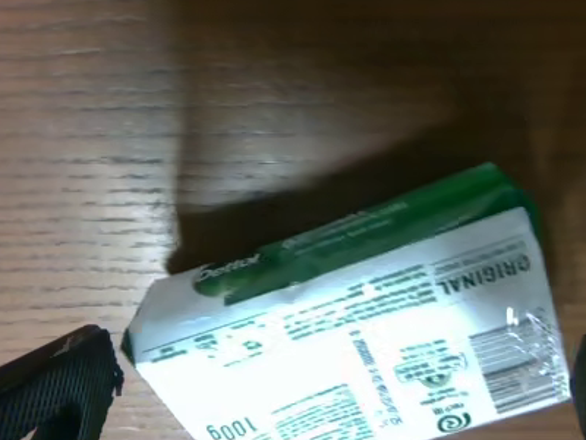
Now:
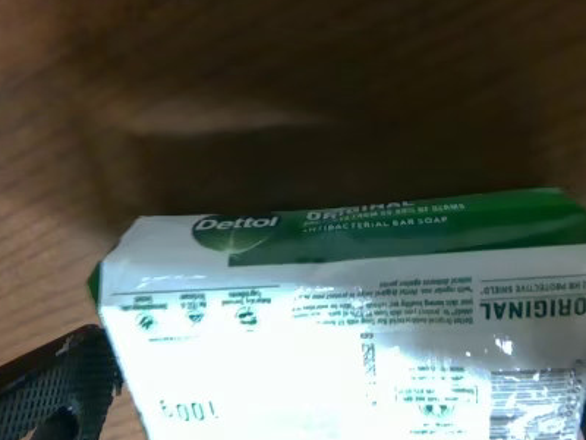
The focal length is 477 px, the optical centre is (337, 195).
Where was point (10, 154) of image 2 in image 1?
out of view
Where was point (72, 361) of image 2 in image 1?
on the gripper
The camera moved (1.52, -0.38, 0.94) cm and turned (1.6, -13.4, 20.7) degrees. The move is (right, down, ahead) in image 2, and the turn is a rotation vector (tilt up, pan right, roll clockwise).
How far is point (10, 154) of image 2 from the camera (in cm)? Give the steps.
Match in image 1: out of view, so can't triangulate
Estimated depth ≈ 10.2 cm
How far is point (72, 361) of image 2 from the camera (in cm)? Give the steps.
Match in image 1: it moves with the camera, so can't triangulate
Estimated depth ≈ 8.3 cm
